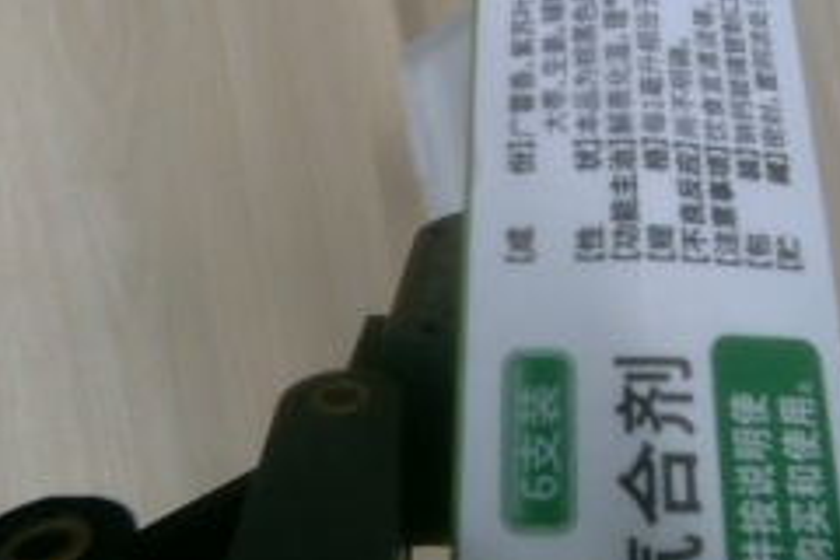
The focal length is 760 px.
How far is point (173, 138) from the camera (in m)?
0.297
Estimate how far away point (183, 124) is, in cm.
29.8
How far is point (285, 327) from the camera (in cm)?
29.3
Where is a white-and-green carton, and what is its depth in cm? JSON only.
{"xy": [663, 491], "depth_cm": 6.3}
